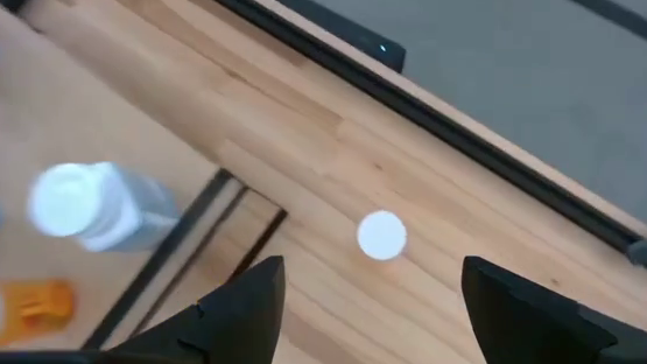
**If I jog the gripper right, will it be heading away from the white bottle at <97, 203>? Write 1 for yes and 0 for no.**
1

**If the gripper's fingertips can travel only 600 mm, is the round white cap at <382, 231> out of reach? Write 1 for yes and 0 for no.**
0

**camera-relative depth of the white bottle versus the round white cap at <382, 231>: farther or closer?**
Closer.

